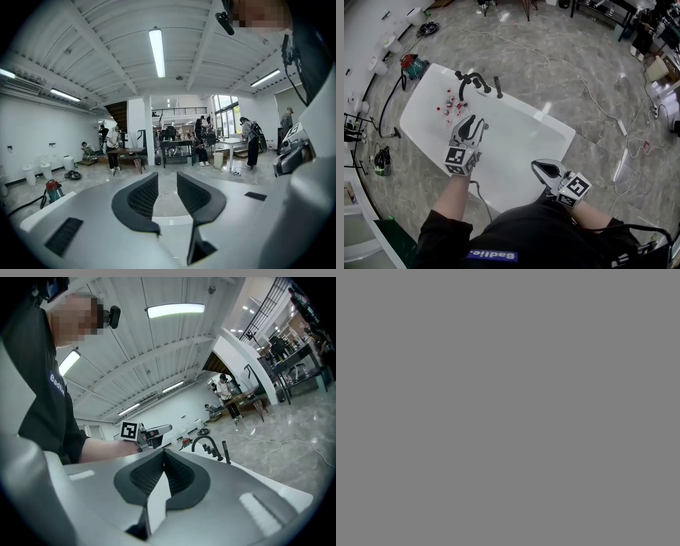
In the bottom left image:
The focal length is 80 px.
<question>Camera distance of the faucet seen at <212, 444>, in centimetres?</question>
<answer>Looks like 61 cm.</answer>
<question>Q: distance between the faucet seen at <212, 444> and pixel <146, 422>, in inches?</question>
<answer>Just about 165 in.</answer>
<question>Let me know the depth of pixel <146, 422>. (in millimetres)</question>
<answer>I'd estimate 4472 mm.</answer>
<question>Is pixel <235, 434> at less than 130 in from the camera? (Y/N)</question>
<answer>Y</answer>
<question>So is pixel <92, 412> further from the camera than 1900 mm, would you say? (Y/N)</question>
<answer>Y</answer>
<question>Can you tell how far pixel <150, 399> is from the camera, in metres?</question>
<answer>Pixel <150, 399> sits about 4.16 m away.</answer>
